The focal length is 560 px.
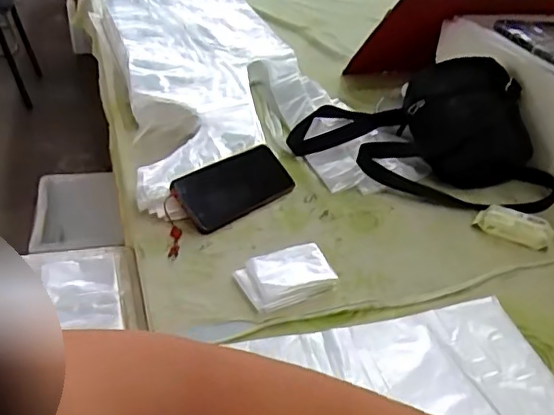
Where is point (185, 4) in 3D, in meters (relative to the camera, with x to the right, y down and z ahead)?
(-0.214, -0.474, 1.362)

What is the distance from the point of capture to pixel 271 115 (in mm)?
963

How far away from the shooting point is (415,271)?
640 millimetres

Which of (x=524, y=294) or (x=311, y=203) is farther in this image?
(x=311, y=203)

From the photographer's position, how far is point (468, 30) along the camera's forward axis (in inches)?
38.21

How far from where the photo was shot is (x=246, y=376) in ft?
0.879

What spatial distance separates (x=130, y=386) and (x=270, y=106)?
790mm

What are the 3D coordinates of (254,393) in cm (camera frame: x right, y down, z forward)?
(-1.1, 8.8, 26.4)

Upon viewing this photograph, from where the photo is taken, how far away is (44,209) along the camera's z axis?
1.496 metres

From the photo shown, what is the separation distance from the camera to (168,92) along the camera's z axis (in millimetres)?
932

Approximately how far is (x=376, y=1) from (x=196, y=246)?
41.79 inches

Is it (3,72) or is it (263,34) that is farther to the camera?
(3,72)

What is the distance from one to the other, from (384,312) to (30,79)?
2255mm

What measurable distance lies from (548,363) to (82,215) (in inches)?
50.26

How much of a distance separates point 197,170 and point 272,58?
432 mm

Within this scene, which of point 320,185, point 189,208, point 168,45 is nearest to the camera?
point 189,208

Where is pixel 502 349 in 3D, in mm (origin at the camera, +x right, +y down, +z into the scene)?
(223, 140, 544)

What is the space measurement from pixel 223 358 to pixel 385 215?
1.651 feet

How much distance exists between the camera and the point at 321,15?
148.7 cm

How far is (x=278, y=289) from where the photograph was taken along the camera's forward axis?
59.0cm

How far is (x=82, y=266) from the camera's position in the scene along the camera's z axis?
0.688 meters

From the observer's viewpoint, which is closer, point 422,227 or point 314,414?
point 314,414

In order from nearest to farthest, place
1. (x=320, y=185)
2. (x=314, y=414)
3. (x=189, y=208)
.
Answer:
(x=314, y=414) → (x=189, y=208) → (x=320, y=185)
